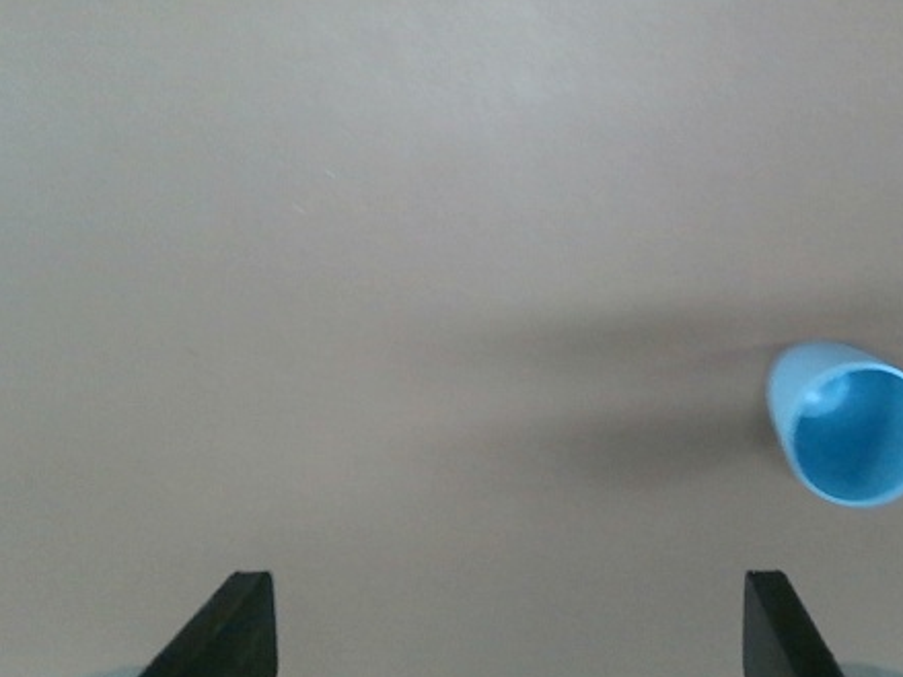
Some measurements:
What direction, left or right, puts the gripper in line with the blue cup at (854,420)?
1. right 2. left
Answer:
1
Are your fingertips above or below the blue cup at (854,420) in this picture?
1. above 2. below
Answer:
2
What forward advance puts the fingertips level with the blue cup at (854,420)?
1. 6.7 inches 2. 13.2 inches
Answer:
2
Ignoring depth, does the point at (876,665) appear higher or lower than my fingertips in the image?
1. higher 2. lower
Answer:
2
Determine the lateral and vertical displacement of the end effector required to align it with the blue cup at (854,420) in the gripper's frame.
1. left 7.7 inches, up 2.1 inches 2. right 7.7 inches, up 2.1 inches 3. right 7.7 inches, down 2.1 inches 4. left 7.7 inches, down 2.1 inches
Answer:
3
